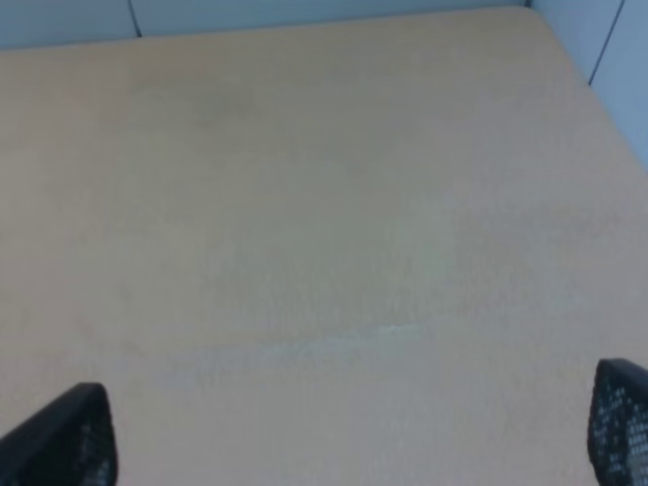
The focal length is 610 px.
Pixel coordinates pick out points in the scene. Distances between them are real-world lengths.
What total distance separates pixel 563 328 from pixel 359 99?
11.43 inches

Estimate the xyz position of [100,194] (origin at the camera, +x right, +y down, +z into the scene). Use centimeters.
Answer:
(-18.3, -4.3, 50.8)

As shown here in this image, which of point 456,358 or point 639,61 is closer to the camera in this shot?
point 456,358

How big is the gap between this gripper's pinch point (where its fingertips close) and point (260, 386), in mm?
284

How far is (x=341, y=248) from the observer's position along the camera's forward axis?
46.8 centimetres

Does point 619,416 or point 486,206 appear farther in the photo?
point 486,206

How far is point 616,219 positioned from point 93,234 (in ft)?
1.347

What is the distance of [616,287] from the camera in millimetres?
443

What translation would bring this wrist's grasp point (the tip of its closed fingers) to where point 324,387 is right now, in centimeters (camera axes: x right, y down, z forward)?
(-0.3, 6.0, 27.3)

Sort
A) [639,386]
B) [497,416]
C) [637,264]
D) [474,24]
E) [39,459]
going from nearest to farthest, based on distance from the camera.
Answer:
[39,459] → [639,386] → [497,416] → [637,264] → [474,24]

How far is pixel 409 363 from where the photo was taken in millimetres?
404

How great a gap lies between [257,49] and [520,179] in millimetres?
309

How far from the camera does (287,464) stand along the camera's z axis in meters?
0.362

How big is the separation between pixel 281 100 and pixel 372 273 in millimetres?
225

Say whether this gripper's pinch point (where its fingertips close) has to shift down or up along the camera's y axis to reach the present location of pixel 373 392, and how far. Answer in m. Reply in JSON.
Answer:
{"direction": "down", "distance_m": 0.062}

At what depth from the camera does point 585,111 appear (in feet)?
1.889

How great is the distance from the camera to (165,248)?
47.0cm

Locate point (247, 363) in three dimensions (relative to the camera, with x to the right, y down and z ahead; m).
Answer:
(-0.049, 0.077, 0.404)

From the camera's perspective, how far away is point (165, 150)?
21.42 inches

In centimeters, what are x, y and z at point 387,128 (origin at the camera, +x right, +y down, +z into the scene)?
(6.0, -10.9, 56.2)

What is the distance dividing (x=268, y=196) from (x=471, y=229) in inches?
6.52

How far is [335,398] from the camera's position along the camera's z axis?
38.8 cm

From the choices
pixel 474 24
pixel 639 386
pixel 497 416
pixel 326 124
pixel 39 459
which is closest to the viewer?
pixel 39 459

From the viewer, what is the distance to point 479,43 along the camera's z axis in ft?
2.137

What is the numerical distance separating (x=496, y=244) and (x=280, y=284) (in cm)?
16.8

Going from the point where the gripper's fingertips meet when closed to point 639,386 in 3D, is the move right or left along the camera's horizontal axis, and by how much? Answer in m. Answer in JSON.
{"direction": "right", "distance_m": 0.052}

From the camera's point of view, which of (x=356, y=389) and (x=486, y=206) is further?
(x=486, y=206)
